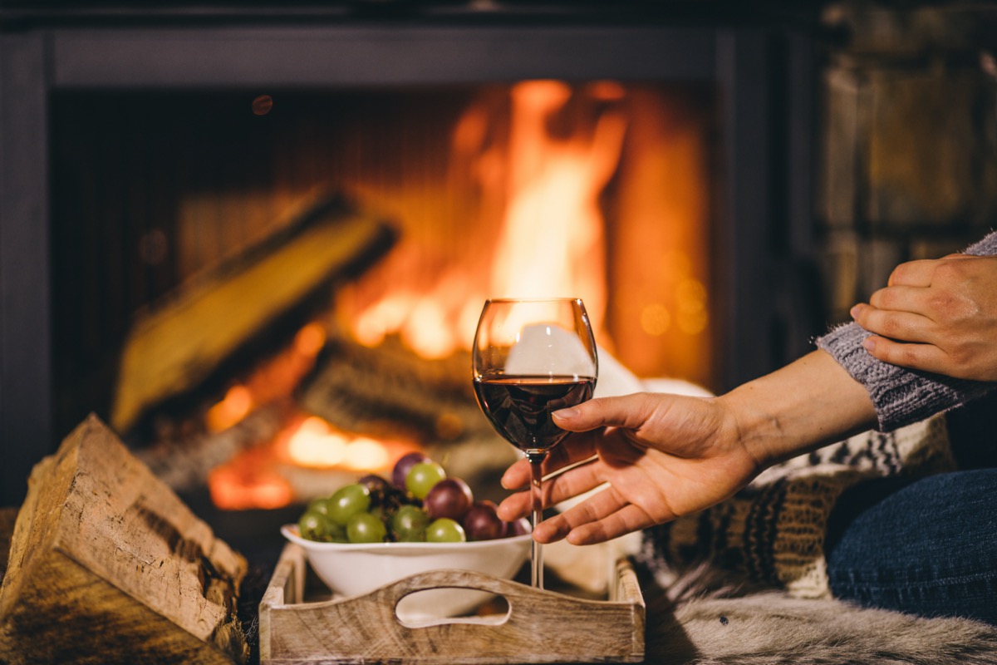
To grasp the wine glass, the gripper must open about 8.4 cm.
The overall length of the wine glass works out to 19.8 cm.
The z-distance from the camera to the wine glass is 88.8 cm.
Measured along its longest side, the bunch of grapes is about 16.9 cm.
